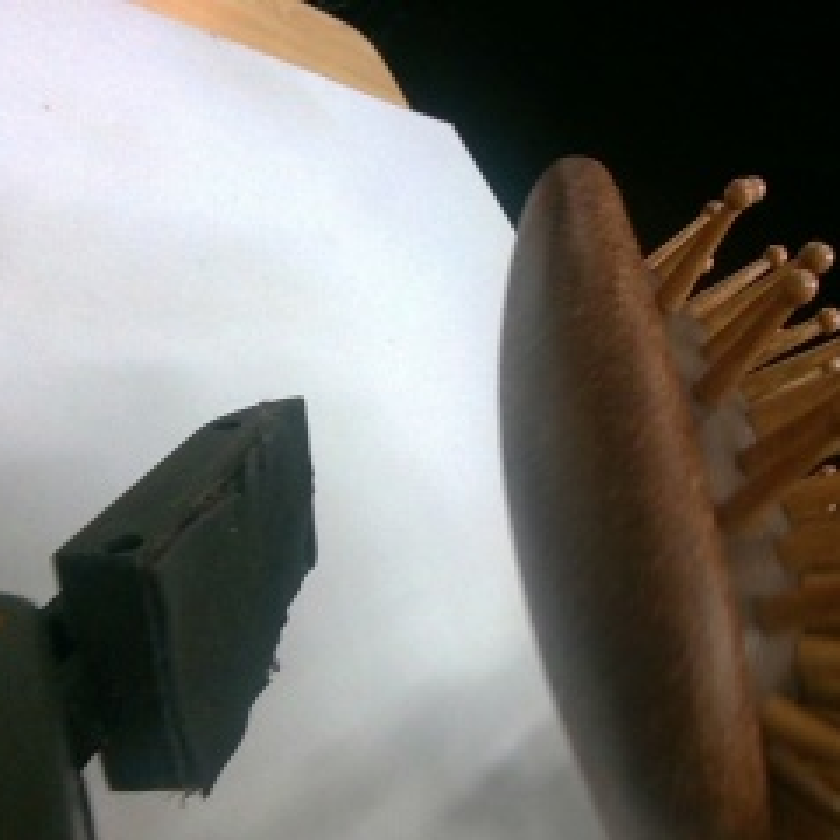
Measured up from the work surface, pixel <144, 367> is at zero millimetres.
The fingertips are one hundred thirty-eight millimetres off the work surface.
